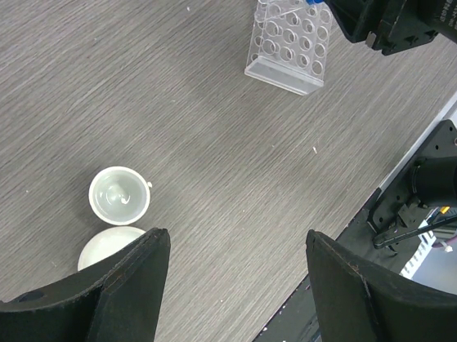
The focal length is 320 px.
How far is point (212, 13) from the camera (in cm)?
31.6
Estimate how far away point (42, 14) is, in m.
0.26
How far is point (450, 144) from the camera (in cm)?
44.6
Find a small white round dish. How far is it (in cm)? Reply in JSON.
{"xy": [111, 240], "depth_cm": 26.2}
